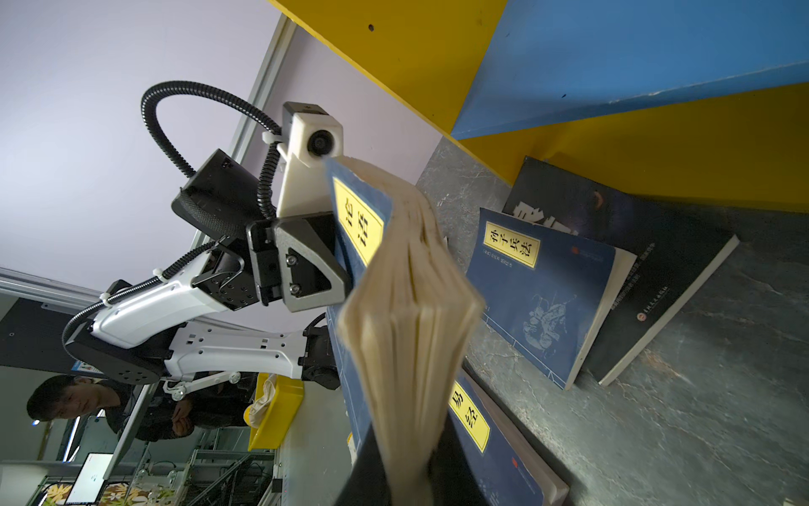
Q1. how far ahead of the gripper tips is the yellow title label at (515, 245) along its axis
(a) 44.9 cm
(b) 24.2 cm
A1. b

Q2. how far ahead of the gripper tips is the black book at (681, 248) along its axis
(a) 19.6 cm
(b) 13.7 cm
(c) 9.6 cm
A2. b

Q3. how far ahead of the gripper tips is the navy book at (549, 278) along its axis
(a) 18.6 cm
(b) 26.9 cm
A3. a

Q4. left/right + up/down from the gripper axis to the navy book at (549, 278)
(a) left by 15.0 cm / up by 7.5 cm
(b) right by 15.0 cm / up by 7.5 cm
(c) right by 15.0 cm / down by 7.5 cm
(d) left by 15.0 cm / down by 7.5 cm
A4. c

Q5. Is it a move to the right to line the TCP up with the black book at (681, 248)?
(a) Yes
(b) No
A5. a

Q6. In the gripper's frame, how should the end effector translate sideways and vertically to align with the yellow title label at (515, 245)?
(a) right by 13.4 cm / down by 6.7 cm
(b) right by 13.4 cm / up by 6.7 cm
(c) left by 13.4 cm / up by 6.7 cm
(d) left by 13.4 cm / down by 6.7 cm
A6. a

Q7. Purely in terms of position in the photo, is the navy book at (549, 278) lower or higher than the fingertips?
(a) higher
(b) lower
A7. a

